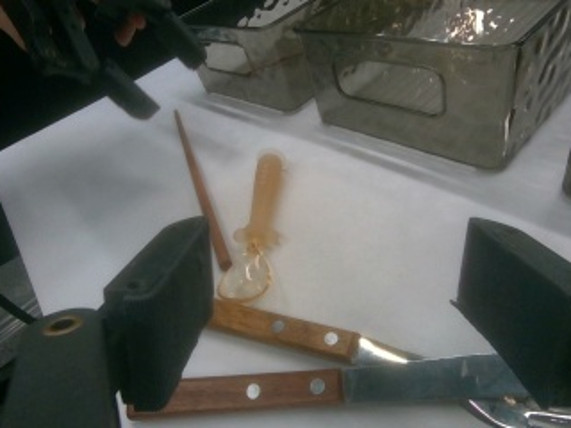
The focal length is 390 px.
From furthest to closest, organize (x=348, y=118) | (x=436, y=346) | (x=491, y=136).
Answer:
(x=348, y=118)
(x=491, y=136)
(x=436, y=346)

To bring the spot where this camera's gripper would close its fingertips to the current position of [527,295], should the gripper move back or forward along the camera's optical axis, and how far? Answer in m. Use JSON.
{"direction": "back", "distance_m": 0.039}

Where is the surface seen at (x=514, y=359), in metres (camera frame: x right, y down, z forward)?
(0.047, 0.030, 0.078)

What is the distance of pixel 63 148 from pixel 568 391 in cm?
48.0

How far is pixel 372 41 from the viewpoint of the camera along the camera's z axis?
224 millimetres

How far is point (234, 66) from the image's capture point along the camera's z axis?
0.356 m

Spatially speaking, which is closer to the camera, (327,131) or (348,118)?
(348,118)

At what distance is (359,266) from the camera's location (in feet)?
0.674

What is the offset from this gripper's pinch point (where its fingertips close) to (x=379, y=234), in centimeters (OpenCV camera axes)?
(4.0, 0.5, 10.5)

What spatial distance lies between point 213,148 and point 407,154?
6.55 inches

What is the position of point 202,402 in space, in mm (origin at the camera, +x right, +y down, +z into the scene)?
(-35, 79, 164)

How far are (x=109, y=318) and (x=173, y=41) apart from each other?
282mm

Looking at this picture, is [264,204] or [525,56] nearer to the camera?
[525,56]

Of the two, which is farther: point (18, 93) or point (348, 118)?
point (18, 93)

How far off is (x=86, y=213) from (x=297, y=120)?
0.190 metres

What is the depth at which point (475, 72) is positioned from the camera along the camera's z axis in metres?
0.188

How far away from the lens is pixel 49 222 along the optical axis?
1.084 feet

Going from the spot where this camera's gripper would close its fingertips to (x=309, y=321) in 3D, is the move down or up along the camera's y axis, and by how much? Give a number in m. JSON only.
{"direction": "down", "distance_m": 0.042}

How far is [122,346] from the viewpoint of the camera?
0.216 ft

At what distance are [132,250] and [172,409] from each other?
0.131m

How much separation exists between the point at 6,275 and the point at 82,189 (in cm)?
137.5

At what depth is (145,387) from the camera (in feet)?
0.227

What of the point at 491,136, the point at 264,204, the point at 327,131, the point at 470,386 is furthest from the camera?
the point at 327,131

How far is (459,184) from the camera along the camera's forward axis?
0.226 meters

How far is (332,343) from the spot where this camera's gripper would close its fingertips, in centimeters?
7.2

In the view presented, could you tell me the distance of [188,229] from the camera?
90mm

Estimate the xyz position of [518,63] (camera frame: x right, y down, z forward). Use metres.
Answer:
(0.111, -0.072, 0.179)
